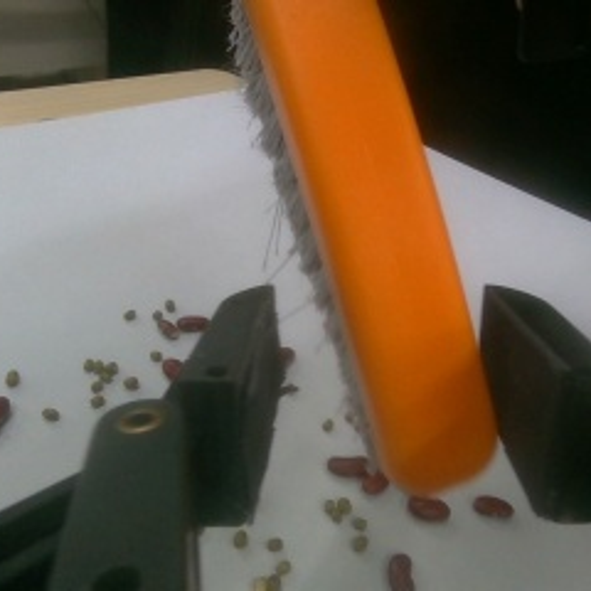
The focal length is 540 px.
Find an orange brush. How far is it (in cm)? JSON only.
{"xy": [385, 247], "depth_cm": 9.6}
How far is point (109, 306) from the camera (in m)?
0.248
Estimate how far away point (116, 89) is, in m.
0.496
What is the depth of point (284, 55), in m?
0.094
